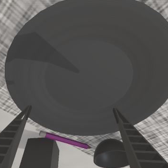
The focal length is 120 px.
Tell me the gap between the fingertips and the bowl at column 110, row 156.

23.0 centimeters

